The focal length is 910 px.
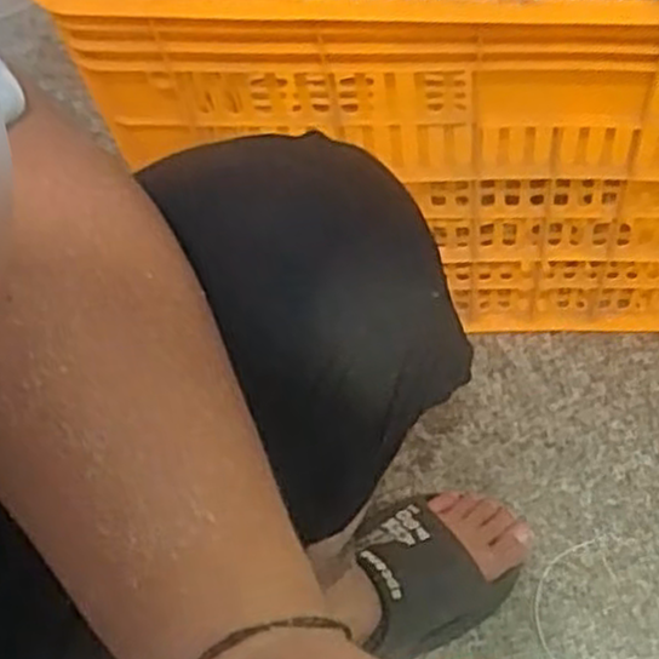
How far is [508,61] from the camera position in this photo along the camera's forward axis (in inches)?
23.23

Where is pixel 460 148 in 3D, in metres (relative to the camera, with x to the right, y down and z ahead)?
(0.100, -0.135, 0.676)

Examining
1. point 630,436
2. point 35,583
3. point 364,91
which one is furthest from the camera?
point 630,436

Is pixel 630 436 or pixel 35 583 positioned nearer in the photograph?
pixel 35 583

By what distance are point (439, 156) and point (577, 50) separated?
145mm

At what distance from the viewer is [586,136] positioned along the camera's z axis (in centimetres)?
65.3

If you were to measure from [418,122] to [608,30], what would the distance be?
15.5cm

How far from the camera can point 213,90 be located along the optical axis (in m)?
0.64

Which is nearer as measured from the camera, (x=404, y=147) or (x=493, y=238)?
(x=404, y=147)

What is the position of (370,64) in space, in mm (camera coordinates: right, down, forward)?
(29, -172, 604)

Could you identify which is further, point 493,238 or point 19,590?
point 493,238

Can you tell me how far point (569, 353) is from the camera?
0.88 meters

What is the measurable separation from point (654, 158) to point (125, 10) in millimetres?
377

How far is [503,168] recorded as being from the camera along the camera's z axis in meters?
0.69

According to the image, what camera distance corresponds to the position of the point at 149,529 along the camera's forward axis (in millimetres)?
237

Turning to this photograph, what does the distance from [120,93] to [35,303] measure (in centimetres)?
40.3

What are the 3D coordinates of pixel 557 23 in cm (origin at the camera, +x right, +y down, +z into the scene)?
(14.2, -18.9, 55.0)

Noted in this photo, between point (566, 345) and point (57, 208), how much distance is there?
2.227 feet

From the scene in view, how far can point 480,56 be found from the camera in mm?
587

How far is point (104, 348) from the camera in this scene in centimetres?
27.0

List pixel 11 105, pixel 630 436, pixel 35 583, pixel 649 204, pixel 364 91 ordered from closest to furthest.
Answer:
pixel 11 105 → pixel 35 583 → pixel 364 91 → pixel 649 204 → pixel 630 436

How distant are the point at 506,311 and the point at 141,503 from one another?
27.42 inches

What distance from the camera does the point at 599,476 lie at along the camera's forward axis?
81.8 cm
